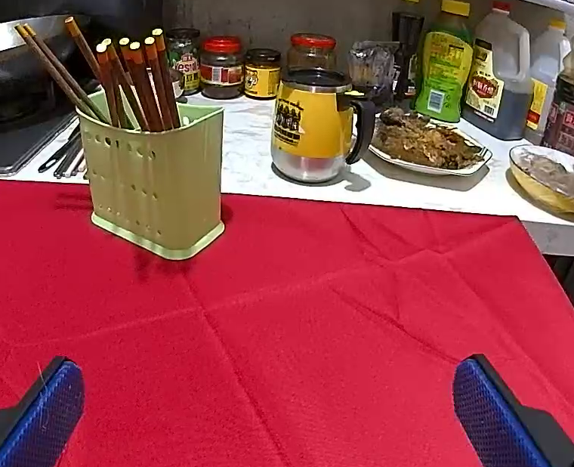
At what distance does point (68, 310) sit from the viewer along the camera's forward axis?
1.223 feet

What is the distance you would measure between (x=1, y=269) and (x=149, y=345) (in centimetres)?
19.1

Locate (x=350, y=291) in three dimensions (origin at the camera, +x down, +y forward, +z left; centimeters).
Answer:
(5.3, 42.7, -5.9)

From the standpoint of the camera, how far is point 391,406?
324 millimetres

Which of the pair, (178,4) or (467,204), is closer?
(467,204)

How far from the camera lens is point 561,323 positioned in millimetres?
403

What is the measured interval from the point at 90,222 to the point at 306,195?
0.261m

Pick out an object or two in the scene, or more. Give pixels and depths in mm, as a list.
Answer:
- yellow mug [313, 127]: 548 mm

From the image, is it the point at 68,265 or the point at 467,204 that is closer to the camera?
the point at 68,265

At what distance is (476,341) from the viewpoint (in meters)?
0.382

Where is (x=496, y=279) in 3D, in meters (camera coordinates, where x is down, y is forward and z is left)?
(0.049, 0.455, -0.221)

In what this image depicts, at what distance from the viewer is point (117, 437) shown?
280 millimetres

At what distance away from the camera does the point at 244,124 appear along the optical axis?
0.767m

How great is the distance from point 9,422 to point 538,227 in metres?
0.647

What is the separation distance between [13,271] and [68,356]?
0.134 m

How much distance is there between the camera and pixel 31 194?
519 mm

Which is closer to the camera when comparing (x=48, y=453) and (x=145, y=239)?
(x=48, y=453)

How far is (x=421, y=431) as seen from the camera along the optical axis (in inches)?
12.02
